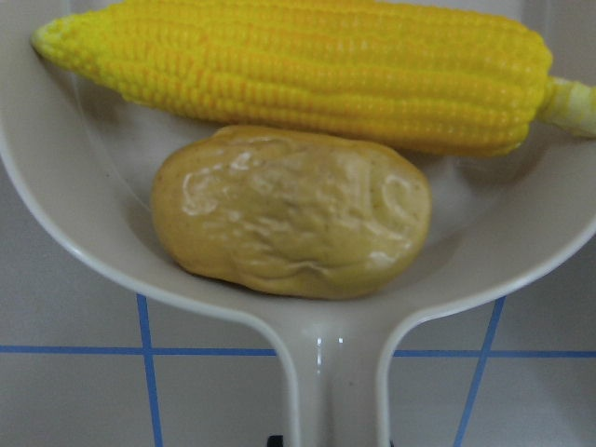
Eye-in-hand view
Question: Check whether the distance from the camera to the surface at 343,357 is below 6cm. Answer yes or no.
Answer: no

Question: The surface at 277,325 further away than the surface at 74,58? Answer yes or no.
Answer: no

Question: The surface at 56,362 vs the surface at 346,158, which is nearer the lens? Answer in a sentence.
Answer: Of the surface at 56,362 and the surface at 346,158, the one in front from the camera's view is the surface at 346,158.

